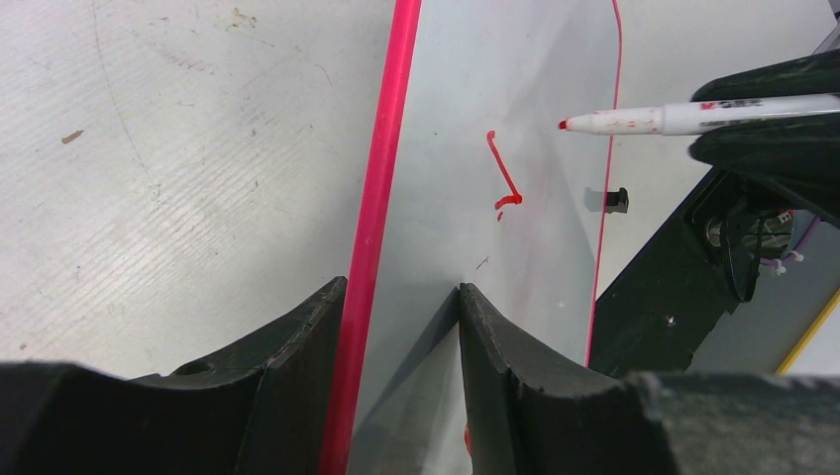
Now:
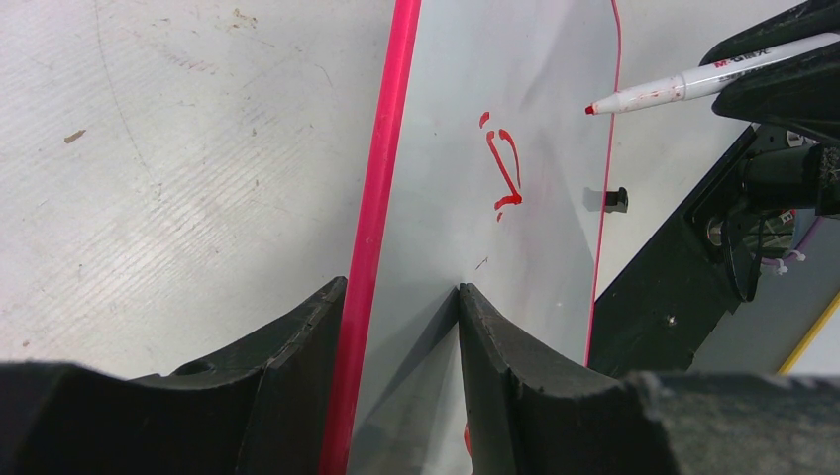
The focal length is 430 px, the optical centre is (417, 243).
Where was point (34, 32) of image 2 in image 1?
[30, 31]
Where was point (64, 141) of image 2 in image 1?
[62, 141]
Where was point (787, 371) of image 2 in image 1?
[785, 371]
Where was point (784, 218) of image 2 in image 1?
[782, 218]
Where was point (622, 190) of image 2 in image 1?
[622, 190]
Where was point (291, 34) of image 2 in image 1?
[291, 33]
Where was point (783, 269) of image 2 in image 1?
[781, 270]
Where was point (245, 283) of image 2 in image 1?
[244, 284]
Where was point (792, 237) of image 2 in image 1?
[791, 237]
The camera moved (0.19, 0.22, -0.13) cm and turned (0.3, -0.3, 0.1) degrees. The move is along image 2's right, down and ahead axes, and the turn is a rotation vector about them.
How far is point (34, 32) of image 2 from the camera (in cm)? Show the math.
Match in image 1: (30, 31)
Lens distortion: small
With the camera's turn undone = (30, 31) rotated by (-0.3, 0.3, -0.1) degrees = (35, 35)
Disparity in y = 35 - 32 = 3 px, too small to triangulate
Depth ≈ 24.0 cm
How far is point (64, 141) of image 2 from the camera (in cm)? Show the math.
Match in image 1: (62, 141)
Lens distortion: small
With the camera's turn undone = (62, 141) rotated by (-0.3, 0.3, -0.1) degrees = (66, 144)
Disparity in y = 144 - 141 = 3 px, too small to triangulate
Depth ≈ 24.5 cm
